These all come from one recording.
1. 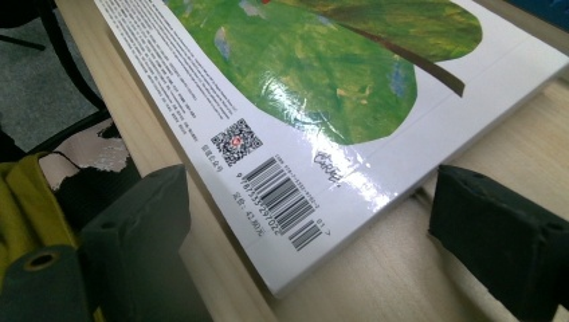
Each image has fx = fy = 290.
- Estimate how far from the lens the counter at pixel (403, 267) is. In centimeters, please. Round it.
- It's 10 centimeters away.
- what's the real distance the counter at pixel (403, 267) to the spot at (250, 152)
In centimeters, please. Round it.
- Straight line: 6 centimeters.
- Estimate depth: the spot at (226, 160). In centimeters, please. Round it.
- Close to 10 centimeters.
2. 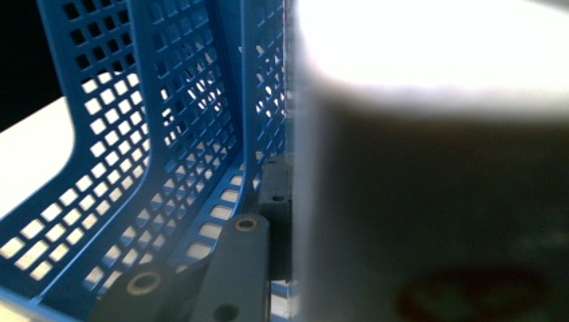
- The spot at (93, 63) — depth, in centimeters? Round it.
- Somewhere near 27 centimeters.
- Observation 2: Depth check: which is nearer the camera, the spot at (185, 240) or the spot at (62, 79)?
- The spot at (62, 79), I think.
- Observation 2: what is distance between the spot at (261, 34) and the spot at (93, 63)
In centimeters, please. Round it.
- Estimated: 18 centimeters.
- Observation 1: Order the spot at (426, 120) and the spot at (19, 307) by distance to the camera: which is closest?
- The spot at (19, 307) is closer.
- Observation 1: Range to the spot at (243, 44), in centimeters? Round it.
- I'd estimate 12 centimeters.
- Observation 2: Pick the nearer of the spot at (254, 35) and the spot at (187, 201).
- The spot at (254, 35) is closer.
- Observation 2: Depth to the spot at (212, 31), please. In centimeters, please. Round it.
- Maybe 28 centimeters.
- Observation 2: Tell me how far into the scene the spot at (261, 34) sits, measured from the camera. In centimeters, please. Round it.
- About 19 centimeters.
